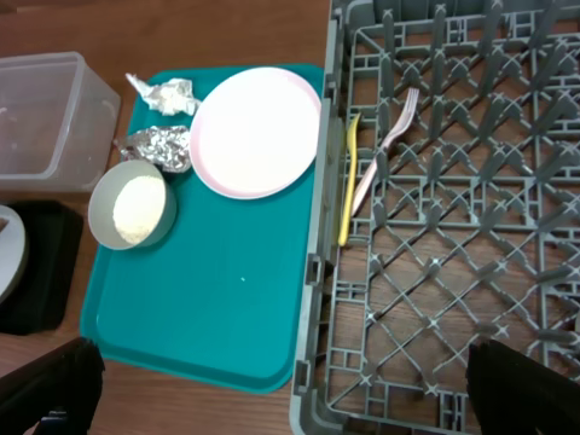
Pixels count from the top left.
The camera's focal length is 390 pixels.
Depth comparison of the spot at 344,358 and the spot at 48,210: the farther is the spot at 48,210.
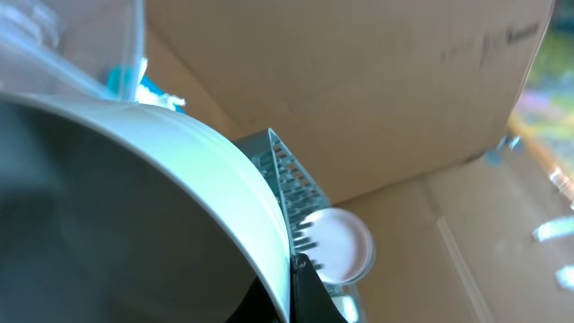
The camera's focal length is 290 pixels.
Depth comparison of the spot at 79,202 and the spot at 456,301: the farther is the spot at 456,301.
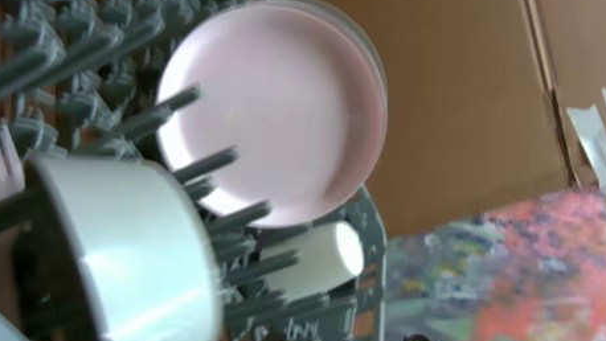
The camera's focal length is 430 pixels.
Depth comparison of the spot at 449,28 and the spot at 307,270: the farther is the spot at 449,28.
